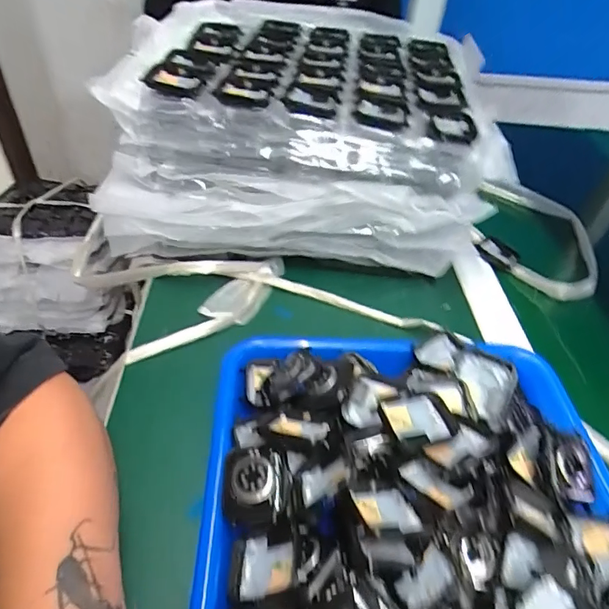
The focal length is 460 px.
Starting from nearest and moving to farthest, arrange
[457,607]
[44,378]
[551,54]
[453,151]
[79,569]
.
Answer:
1. [79,569]
2. [457,607]
3. [44,378]
4. [453,151]
5. [551,54]

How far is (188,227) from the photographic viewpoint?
0.412 meters

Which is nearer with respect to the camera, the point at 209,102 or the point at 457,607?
the point at 457,607

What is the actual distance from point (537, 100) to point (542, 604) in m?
1.375

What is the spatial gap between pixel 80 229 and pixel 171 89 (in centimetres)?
62.4

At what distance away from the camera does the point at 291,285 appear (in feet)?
1.416

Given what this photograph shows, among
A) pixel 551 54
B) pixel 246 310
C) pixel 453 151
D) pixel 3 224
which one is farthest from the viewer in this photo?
pixel 551 54

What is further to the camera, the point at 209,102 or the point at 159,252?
the point at 159,252

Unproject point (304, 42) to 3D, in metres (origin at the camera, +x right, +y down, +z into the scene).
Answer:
(0.000, -0.276, 0.485)

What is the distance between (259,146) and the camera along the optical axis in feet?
1.244

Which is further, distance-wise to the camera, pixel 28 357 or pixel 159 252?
pixel 159 252

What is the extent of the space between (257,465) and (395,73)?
1.211 ft

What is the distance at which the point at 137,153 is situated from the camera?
400 mm

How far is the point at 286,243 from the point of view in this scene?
433mm

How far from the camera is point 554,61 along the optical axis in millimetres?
1086

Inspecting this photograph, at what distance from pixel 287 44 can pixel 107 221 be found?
0.872 feet

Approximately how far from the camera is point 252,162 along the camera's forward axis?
15.42 inches

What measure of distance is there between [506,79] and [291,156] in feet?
3.016

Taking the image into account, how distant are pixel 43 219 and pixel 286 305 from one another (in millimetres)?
747

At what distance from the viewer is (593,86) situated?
123.7 cm

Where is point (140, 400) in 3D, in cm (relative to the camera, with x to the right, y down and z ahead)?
(-13.5, 7.9, 38.2)

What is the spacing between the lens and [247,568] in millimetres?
252

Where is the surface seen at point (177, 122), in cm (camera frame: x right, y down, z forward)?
(-10.5, -15.0, 38.2)
